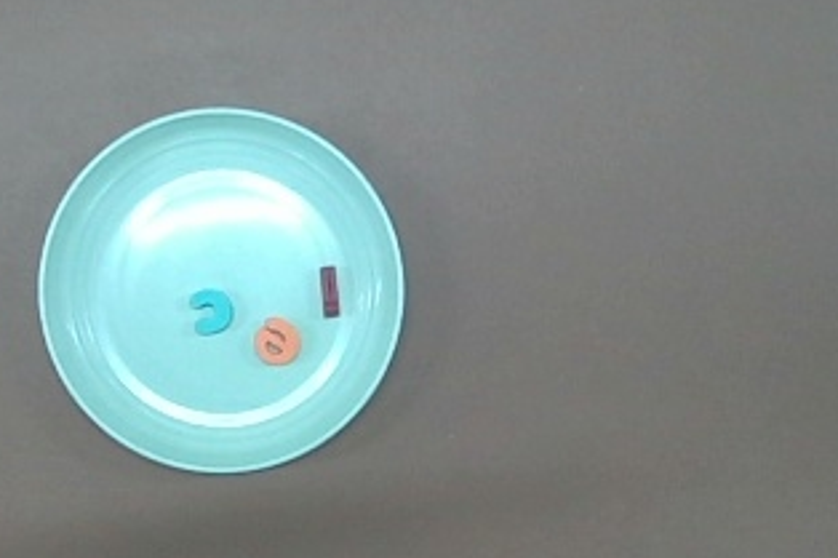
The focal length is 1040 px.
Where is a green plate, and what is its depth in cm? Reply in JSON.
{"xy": [182, 222], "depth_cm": 57.4}
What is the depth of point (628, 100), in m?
0.581
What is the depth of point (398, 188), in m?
0.582
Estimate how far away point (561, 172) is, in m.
0.584
